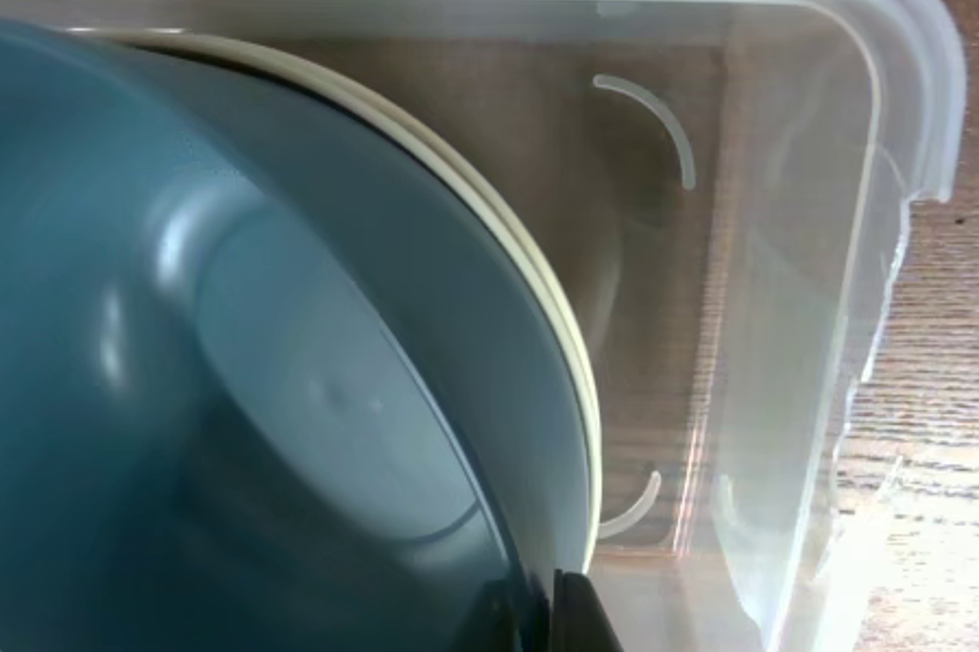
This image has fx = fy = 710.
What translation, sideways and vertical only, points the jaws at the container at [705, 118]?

To face the container head-on, the hand should translate 0.050 m to the right and 0.051 m up.

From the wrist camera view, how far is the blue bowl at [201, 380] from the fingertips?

The distance separating the blue bowl from the fingertips is 0.151 m.

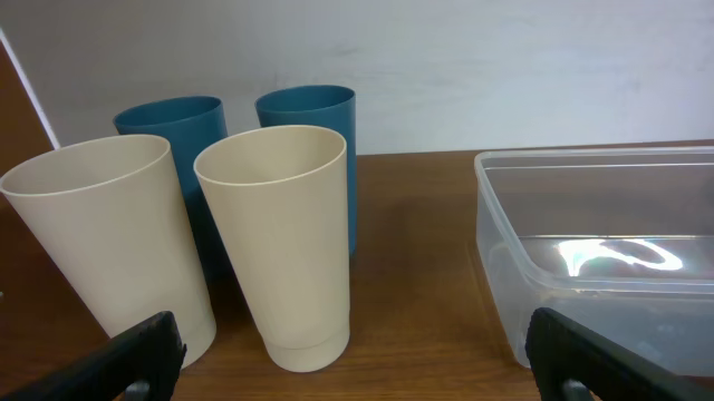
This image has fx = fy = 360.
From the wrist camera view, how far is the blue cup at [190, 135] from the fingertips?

The distance separating the blue cup at [190, 135] from the fingertips is 0.251 m.

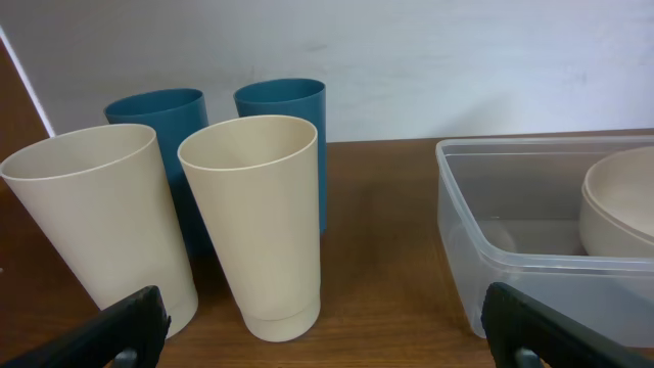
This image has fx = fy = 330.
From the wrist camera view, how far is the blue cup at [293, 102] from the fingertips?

The distance separating the blue cup at [293, 102] from the fingertips is 0.218 m.

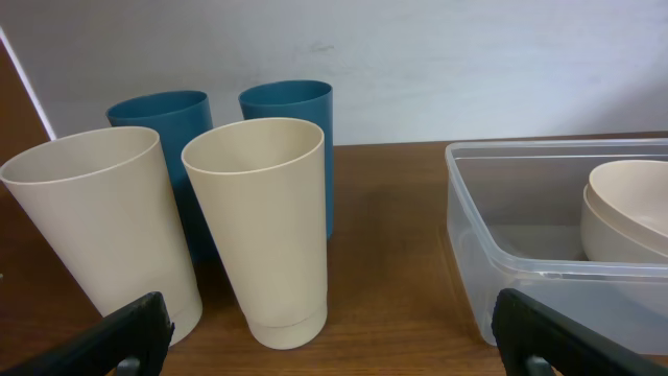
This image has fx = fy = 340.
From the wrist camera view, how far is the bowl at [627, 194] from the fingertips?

The distance separating the bowl at [627, 194] from the fingertips is 0.386 m.

